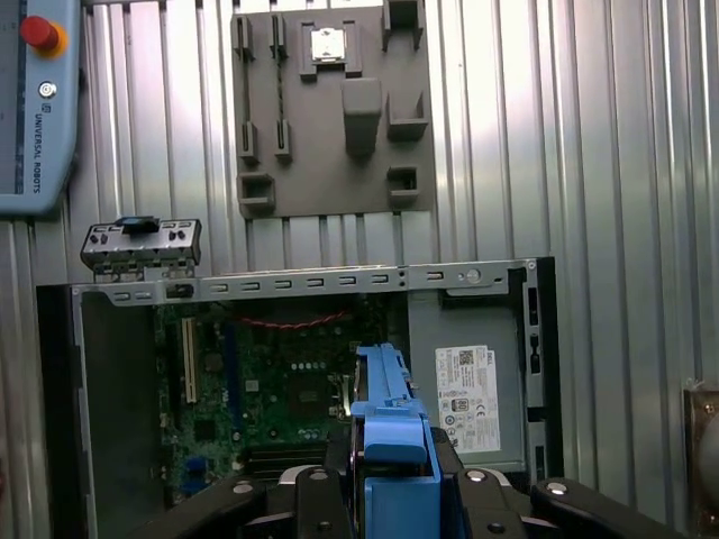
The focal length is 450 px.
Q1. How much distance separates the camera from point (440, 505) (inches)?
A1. Approx. 5 in.

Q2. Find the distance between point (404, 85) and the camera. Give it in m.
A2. Approx. 0.47 m.

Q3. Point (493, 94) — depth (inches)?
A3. Approx. 19 in.

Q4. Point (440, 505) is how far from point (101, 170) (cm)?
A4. Approx. 50 cm.

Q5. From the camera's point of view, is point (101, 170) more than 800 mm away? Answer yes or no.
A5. No.

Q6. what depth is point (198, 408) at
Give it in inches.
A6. Approx. 18 in.

